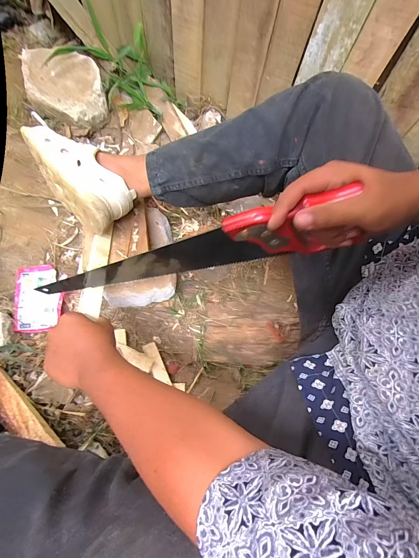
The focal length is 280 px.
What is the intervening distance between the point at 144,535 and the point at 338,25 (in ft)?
2.744

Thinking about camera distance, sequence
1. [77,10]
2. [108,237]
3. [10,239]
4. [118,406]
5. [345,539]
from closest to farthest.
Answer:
[345,539] → [118,406] → [108,237] → [10,239] → [77,10]

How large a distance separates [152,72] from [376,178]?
31.83 inches

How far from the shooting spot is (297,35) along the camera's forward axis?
23.36 inches

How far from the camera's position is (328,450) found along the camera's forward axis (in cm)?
25.4

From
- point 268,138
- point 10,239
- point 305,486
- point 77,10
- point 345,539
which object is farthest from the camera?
point 77,10

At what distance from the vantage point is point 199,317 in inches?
24.10

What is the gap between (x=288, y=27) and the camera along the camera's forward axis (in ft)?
1.919

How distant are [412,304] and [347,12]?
60.3 centimetres

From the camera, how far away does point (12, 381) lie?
1.684ft

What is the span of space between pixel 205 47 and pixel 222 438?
84.5 cm

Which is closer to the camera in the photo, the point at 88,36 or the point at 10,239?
the point at 10,239

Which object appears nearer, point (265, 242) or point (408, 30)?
point (265, 242)

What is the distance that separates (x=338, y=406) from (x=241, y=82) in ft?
2.564

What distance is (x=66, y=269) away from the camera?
2.054 feet

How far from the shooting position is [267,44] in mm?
620

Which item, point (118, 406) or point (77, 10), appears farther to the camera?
point (77, 10)

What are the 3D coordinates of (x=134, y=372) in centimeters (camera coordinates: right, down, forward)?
(-8.6, 10.8, 31.7)

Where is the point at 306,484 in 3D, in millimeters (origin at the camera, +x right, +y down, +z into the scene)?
(62, 131, 177)

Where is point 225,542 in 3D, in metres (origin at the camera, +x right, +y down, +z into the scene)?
(0.010, 0.163, 0.171)

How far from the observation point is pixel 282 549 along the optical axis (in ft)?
0.502

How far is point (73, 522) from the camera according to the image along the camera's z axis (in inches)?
9.47

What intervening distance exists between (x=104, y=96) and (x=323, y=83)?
24.20 inches
